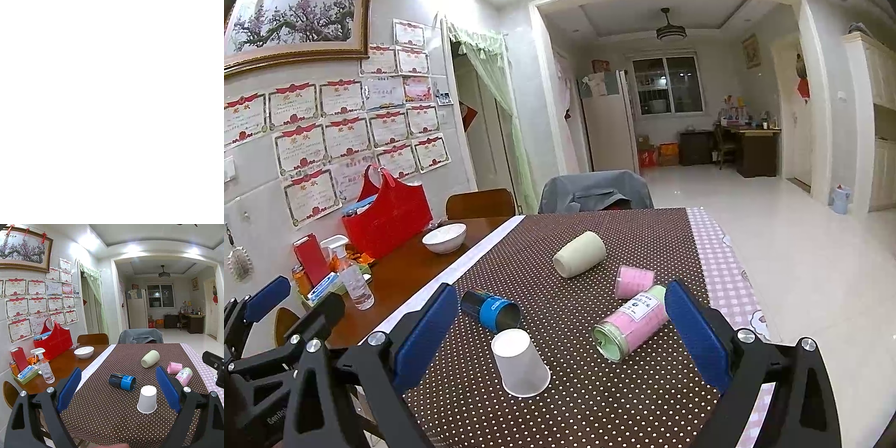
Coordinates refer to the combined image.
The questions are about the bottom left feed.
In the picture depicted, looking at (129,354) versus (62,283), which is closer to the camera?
(129,354)

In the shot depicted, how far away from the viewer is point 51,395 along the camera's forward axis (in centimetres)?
6.5

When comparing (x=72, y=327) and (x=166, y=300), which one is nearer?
(x=72, y=327)

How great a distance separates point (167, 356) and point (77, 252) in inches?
85.92

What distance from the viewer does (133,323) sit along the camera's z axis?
4065 mm

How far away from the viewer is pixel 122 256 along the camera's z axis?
2127mm

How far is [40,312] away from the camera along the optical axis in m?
0.939

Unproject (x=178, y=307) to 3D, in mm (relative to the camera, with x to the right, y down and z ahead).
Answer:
(3187, -1411, 4229)

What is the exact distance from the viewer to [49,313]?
107.0 centimetres

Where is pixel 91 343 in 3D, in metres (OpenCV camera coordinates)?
(-0.252, 0.097, 1.280)

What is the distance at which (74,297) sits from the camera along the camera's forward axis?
1514 mm

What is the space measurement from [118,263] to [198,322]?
133.60 inches

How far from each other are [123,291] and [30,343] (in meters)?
3.254

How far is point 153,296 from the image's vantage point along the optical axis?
462.3cm

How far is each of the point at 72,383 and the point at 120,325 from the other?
257.9cm

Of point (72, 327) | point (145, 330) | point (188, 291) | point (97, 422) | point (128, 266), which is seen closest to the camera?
point (97, 422)

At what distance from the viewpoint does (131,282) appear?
4450 mm
